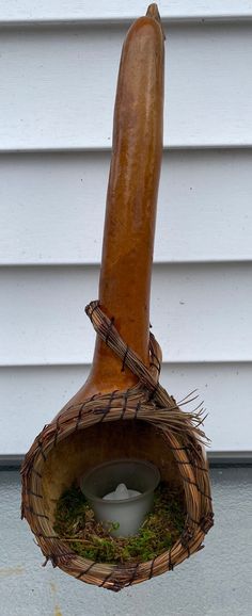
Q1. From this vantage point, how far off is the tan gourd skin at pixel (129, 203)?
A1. It's roughly 33.4in from the lens.

